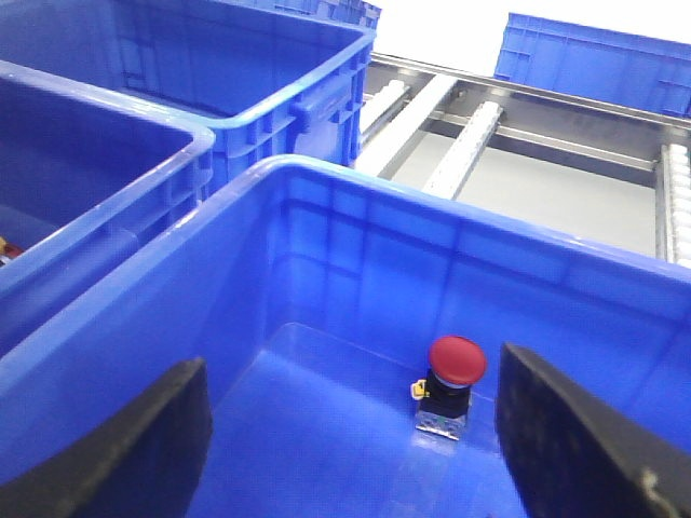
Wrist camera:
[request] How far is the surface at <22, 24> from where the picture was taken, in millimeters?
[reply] 644 mm
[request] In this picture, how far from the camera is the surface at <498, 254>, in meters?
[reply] 0.334 m
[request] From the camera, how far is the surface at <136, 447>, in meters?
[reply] 0.082 m
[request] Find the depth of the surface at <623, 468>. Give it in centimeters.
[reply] 7.0 cm
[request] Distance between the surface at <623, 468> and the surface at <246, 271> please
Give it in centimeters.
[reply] 31.6 cm
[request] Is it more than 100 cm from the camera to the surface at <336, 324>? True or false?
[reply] False
